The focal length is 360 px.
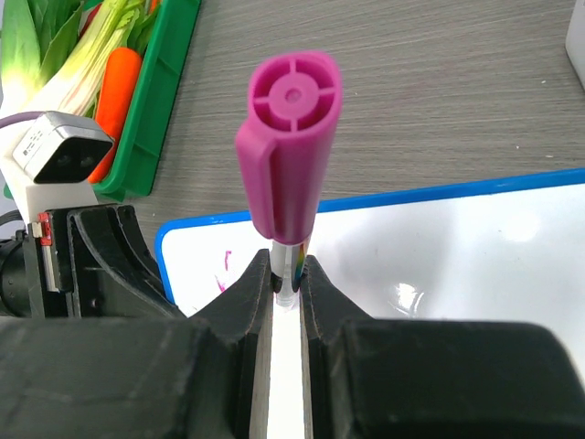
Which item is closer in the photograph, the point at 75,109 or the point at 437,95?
the point at 437,95

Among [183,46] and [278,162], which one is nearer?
[278,162]

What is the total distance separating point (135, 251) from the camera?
0.250m

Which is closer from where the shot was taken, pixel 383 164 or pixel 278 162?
pixel 278 162

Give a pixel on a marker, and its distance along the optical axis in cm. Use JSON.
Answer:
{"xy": [291, 137], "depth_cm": 4.8}

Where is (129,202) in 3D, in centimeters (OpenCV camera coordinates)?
(-21.3, -2.1, 46.1)

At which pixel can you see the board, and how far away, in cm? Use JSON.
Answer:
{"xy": [457, 248], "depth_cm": 15.1}

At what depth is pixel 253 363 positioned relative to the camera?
6.2 centimetres

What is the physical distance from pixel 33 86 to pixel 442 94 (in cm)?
46.3

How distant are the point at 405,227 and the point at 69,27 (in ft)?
1.627

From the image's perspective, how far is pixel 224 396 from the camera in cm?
5.5

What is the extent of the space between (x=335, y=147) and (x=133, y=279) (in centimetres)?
21.3

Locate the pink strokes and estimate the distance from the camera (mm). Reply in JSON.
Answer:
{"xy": [226, 261], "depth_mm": 208}

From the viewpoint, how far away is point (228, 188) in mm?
392

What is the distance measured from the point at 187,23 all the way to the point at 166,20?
5.2cm

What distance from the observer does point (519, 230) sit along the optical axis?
139 millimetres

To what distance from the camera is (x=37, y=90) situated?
1.408ft

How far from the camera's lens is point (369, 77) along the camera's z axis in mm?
352

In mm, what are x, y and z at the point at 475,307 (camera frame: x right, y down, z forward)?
(78, 38, 152)

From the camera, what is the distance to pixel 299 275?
0.118 m
